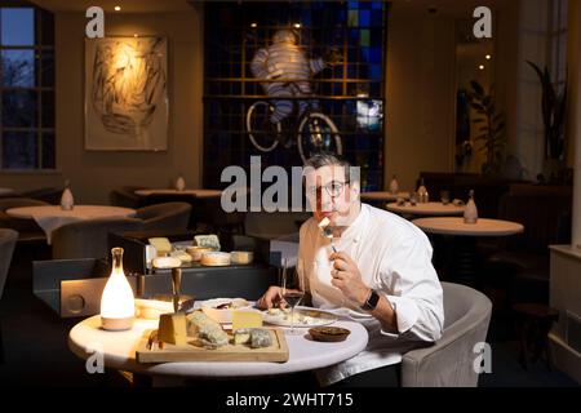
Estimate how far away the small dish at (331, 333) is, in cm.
223.4
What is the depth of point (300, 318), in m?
2.45
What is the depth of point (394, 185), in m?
8.66
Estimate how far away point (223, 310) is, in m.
2.53
